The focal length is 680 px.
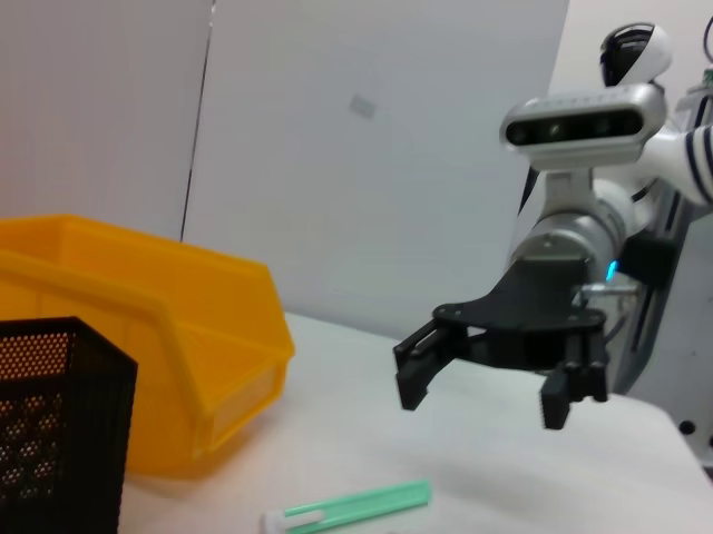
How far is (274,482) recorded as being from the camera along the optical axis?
44.1 cm

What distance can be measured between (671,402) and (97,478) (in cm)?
194.2

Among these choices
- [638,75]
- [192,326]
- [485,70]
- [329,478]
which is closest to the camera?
[329,478]

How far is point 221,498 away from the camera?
1.349 ft

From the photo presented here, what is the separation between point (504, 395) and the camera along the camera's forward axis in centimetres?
67.9

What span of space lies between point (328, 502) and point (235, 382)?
0.09m

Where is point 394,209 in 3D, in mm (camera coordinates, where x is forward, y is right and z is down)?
(794, 53, -71)

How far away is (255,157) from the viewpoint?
81.2 centimetres

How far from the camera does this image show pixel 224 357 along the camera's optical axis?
1.676 ft

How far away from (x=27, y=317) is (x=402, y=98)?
0.49 meters

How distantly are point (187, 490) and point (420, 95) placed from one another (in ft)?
1.69

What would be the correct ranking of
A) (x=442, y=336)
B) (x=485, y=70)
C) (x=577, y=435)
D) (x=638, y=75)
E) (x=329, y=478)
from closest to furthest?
(x=442, y=336), (x=329, y=478), (x=577, y=435), (x=485, y=70), (x=638, y=75)

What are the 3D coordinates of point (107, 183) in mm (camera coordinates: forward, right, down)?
(672, -237, -86)

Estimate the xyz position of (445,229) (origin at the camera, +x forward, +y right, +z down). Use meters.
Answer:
(0.788, 0.111, -0.047)

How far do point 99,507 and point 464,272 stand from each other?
0.55 meters

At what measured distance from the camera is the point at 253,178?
81.7 cm

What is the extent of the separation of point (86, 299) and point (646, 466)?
463 millimetres

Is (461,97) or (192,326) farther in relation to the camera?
(461,97)

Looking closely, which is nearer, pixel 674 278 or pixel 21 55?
pixel 21 55

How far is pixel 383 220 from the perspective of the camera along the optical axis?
799mm

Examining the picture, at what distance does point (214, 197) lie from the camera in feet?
2.72

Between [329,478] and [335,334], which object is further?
[335,334]

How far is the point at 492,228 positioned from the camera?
77.8 cm
